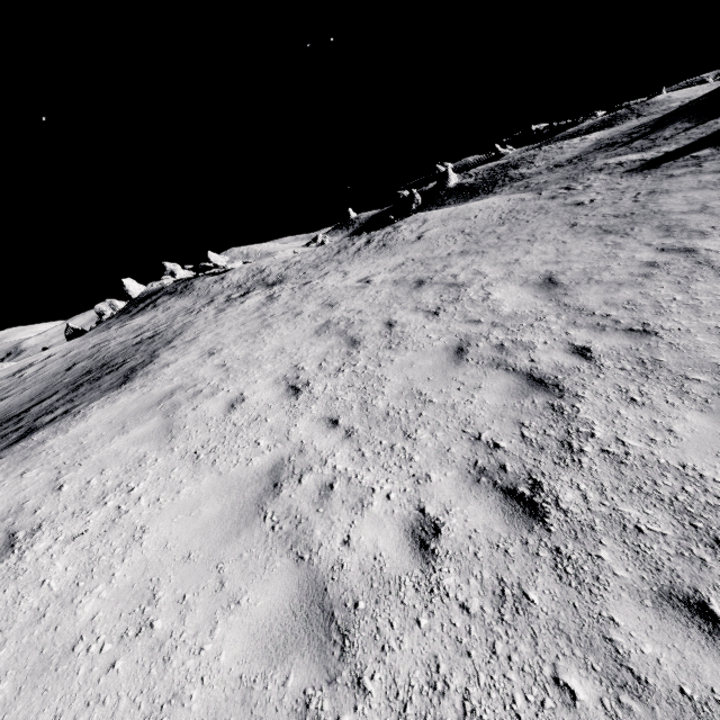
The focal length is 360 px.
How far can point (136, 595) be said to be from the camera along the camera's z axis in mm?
3518

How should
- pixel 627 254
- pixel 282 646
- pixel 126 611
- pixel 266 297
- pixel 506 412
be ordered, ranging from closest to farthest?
pixel 282 646 < pixel 126 611 < pixel 506 412 < pixel 627 254 < pixel 266 297

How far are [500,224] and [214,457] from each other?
17.2 meters

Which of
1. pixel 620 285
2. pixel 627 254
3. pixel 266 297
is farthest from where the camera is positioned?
pixel 266 297

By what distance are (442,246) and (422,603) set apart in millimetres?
16380

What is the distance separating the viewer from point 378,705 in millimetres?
2467

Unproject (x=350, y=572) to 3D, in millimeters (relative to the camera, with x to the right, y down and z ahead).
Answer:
(-88, 1958, 3324)

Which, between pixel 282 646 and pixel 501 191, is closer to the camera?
pixel 282 646

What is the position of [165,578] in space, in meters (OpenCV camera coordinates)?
(-1.95, 2.20, 3.62)

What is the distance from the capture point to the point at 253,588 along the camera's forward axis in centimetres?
335

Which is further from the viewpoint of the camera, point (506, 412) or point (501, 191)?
point (501, 191)

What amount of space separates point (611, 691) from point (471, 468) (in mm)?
2081

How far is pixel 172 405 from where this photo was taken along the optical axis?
6.87m

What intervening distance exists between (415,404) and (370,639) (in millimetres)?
3204

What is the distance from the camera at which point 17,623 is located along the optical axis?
137 inches

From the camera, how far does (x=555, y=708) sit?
2.31 metres

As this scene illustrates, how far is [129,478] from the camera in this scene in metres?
5.05

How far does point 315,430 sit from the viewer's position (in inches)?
212

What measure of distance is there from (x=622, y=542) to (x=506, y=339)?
418cm

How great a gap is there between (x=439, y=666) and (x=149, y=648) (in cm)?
243

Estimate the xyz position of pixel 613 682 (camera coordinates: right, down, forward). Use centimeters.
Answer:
(166, 210, 235)

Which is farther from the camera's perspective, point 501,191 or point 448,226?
point 501,191

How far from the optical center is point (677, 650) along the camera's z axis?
7.90 ft
